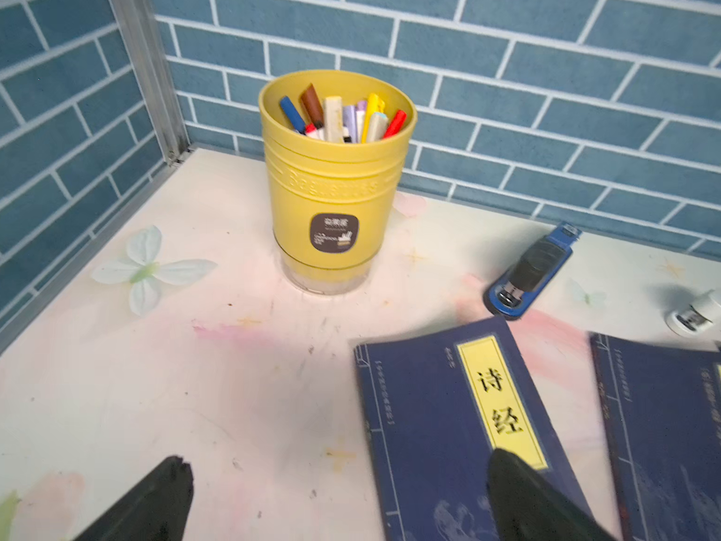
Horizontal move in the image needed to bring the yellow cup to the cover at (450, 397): right.
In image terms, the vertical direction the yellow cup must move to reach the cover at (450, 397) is down.
